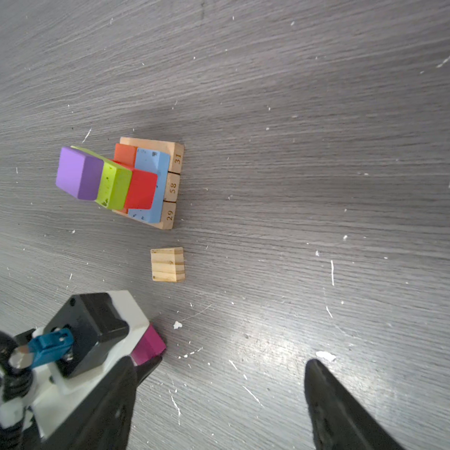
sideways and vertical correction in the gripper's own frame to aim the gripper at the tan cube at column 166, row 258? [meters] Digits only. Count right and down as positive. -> [-0.05, 0.04]
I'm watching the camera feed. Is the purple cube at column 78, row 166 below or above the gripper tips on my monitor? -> Above
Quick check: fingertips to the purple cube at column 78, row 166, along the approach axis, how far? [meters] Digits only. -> 0.11
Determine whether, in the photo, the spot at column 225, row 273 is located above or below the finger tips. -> Above
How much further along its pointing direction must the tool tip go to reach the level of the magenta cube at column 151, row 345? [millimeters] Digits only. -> 108
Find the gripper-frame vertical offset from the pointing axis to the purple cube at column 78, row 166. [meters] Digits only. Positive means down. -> -0.04
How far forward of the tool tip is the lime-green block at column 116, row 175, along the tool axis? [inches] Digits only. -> 5
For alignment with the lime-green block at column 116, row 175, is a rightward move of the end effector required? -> No
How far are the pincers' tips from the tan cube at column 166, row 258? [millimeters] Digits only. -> 152
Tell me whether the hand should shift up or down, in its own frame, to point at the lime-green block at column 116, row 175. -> up
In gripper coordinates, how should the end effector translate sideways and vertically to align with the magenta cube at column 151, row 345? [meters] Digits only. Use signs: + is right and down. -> [-0.06, 0.12]
